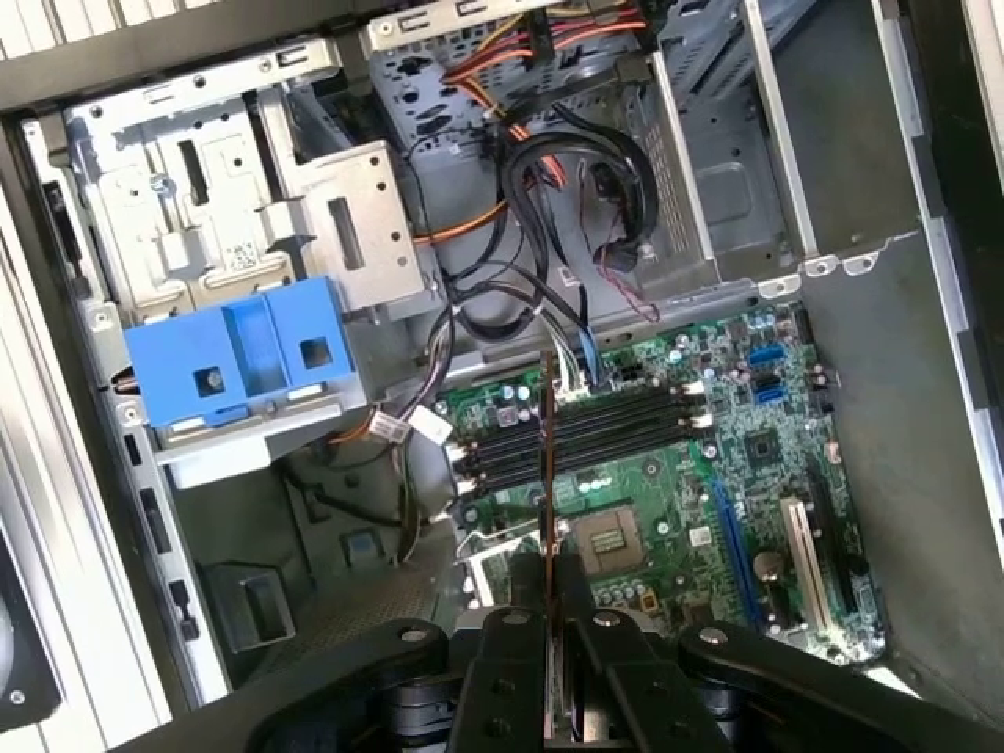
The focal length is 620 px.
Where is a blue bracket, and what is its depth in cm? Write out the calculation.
Position in the image: (207, 361)
Edges: (139, 386), (341, 330)
Size in pixels = √((341 − 139)² + (386 − 330)²) = 210 px
True size ≈ 8.2 cm
Distance = focal length × true size ÷ size in pixels = 620 × 8.2 ÷ 210 = 24.2 cm
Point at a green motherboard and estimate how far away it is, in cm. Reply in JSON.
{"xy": [702, 494], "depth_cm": 39.0}
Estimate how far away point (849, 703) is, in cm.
8.4
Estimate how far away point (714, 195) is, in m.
0.395
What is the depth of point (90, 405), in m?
0.240
